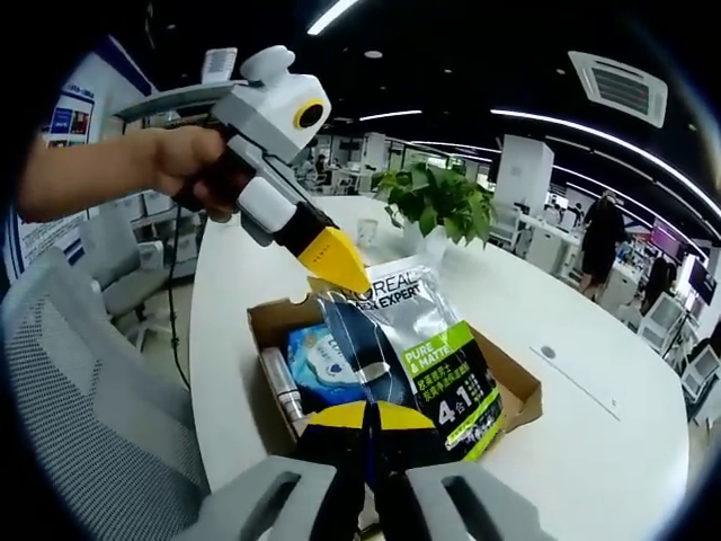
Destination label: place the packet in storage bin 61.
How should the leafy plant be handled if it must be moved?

It should be lifted by its pot and kept upright, so that the leaves are not damaged.

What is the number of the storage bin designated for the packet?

The packet is designated for storage bin 61.

Is the point located at column 277, row 381 at a shallower depth than the potted plant located at column 434, row 197? Write 1 for yes and 0 for no.

1

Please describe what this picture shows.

In an office, a person's hand holds a gripper with yellow tips near a silver and black packet in a cardboard box on a white table, with another gripper visible at the bottom of the view.

